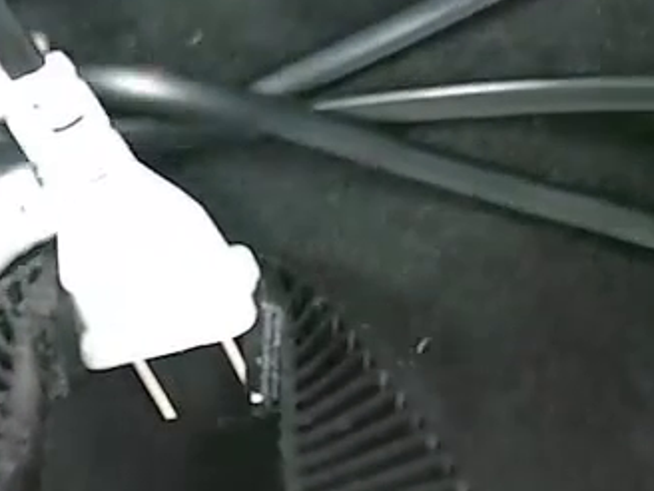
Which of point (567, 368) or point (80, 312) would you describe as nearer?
point (80, 312)

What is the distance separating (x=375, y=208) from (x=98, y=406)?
49 millimetres

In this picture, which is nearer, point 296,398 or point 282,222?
point 296,398

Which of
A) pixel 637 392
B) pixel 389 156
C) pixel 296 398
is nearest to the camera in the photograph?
pixel 296 398

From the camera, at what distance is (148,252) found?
0.366 ft

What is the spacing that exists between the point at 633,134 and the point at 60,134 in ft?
0.26

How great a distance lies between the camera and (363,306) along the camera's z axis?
133mm

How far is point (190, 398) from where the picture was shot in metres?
0.13

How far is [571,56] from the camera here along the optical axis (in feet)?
0.41

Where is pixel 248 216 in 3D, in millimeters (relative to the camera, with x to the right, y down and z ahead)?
(-11, -4, 125)

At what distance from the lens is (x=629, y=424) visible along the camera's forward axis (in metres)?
0.15

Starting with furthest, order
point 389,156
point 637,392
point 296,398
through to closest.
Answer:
point 637,392 > point 389,156 > point 296,398

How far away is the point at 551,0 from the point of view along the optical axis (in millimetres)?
124

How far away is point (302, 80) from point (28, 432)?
5.5 centimetres

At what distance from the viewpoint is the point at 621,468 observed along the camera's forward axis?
0.15 metres

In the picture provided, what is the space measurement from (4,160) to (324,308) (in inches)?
1.80

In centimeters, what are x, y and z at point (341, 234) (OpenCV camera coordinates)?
(0.2, -0.2, 12.8)

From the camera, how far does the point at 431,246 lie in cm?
13.2

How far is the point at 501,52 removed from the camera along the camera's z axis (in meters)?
0.12

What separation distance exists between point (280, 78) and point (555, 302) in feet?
0.17

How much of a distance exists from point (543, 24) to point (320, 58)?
1.22 inches

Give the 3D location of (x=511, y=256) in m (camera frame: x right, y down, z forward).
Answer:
(0.026, 0.001, 0.135)

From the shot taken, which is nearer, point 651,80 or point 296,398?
point 296,398
